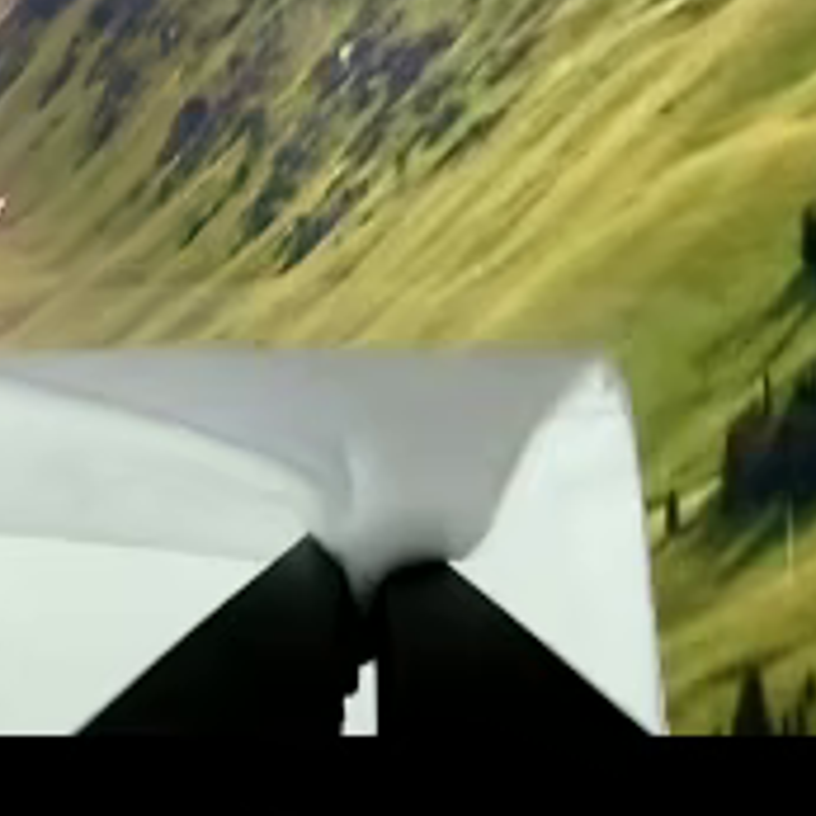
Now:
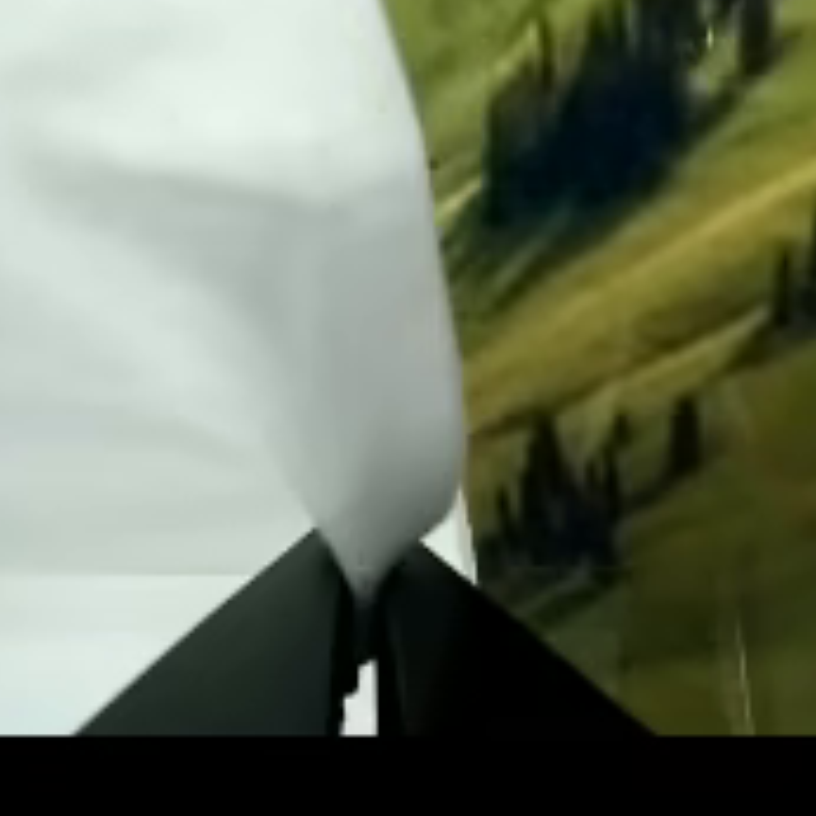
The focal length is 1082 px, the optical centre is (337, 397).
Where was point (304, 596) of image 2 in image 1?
on the gripper
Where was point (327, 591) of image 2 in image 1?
on the gripper
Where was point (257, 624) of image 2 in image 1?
on the gripper
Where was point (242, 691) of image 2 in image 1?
on the gripper
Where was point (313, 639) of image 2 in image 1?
on the gripper
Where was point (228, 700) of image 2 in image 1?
on the gripper
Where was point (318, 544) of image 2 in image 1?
on the gripper
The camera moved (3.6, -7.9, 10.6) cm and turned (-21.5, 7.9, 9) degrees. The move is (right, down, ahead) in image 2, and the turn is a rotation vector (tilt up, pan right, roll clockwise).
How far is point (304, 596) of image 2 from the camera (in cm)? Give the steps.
In image 1: it moves with the camera, so can't triangulate
Depth ≈ 13.0 cm
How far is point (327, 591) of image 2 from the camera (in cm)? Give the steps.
In image 1: it moves with the camera, so can't triangulate
Depth ≈ 13.3 cm
